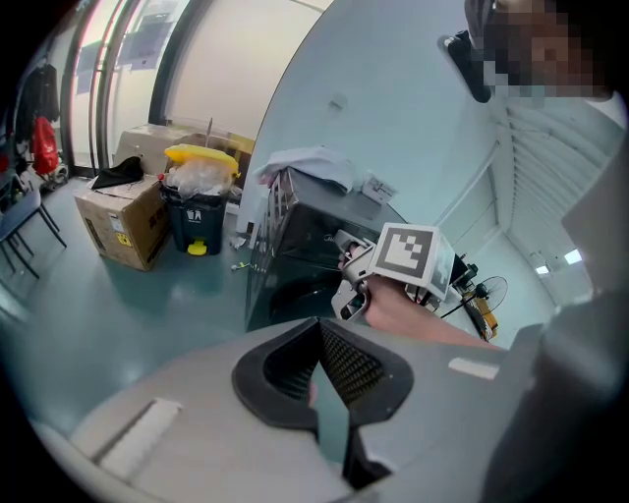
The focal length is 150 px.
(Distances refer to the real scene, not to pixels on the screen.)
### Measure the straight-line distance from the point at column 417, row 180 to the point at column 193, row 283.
That's roughly 1955 mm.

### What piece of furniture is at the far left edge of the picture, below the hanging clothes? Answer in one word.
Chair

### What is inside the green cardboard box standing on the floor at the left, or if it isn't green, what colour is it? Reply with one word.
Brown

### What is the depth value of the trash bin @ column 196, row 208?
Looks like 630 mm.

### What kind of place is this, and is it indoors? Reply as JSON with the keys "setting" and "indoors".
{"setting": "workshop-like room", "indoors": true}

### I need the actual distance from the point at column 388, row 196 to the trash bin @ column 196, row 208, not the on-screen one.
It's about 922 mm.

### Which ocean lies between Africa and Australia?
The Indian Ocean

